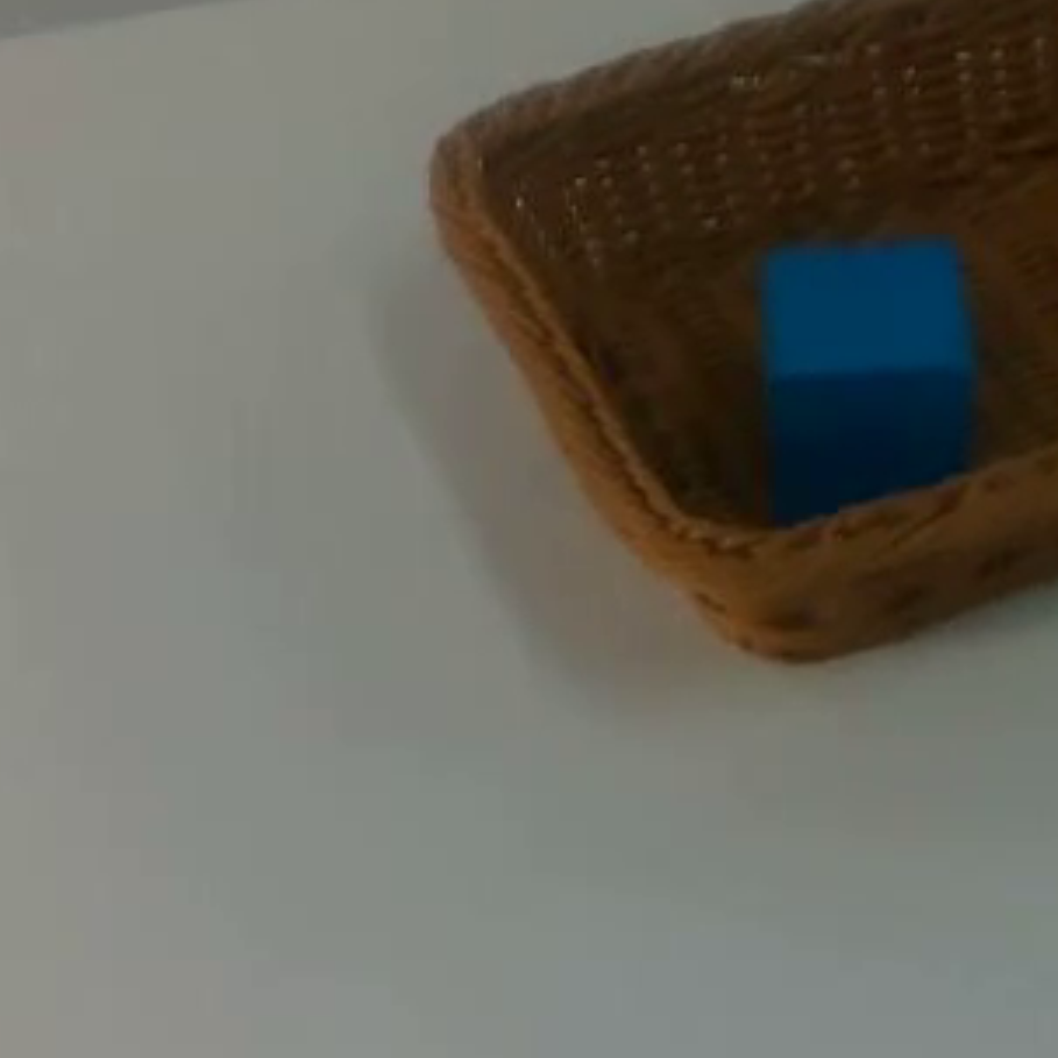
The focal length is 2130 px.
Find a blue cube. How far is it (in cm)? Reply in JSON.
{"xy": [871, 329], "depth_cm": 50.8}
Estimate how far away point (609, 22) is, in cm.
70.8
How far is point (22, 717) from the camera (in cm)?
52.2
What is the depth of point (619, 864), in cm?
48.7
